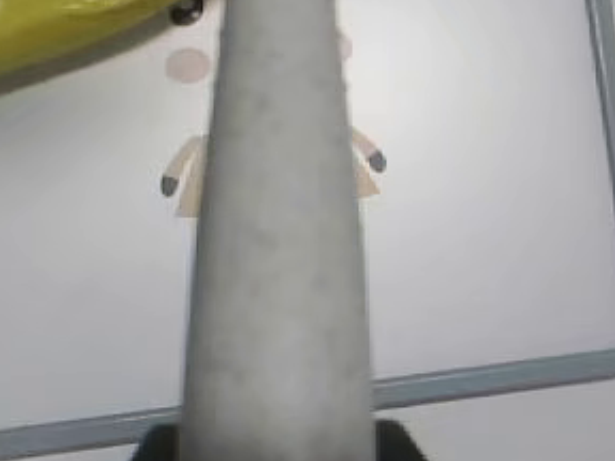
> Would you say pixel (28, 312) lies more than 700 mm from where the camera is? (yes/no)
no
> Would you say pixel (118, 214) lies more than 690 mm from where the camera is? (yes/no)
no
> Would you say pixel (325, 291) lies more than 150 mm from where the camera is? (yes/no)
no
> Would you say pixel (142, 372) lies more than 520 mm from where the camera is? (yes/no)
no
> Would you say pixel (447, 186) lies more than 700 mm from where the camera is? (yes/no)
no
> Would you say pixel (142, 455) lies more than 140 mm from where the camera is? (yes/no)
no
